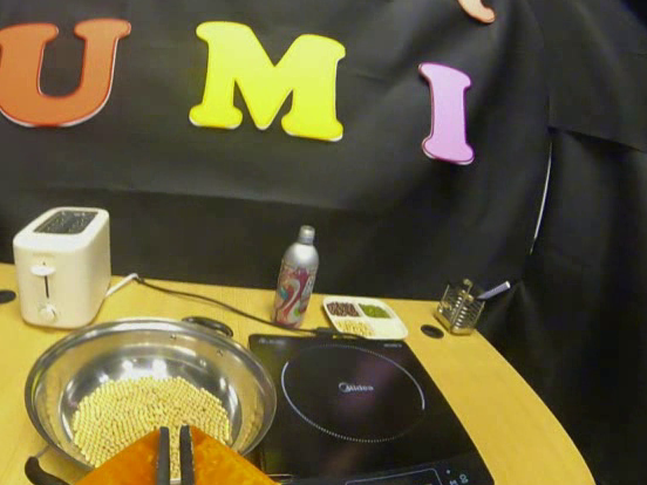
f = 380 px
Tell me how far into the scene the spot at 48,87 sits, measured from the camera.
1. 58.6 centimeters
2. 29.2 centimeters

1

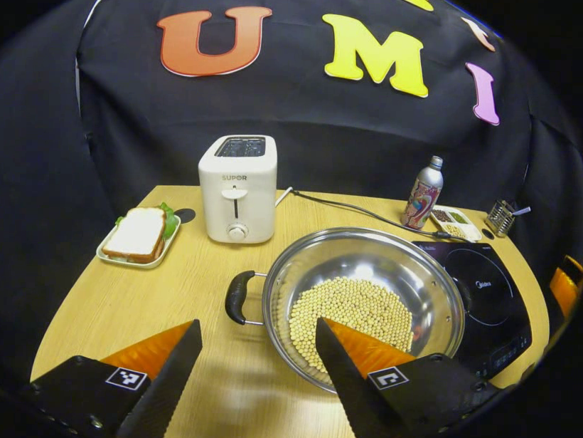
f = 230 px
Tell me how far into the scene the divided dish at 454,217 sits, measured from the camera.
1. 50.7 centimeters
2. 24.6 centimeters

1

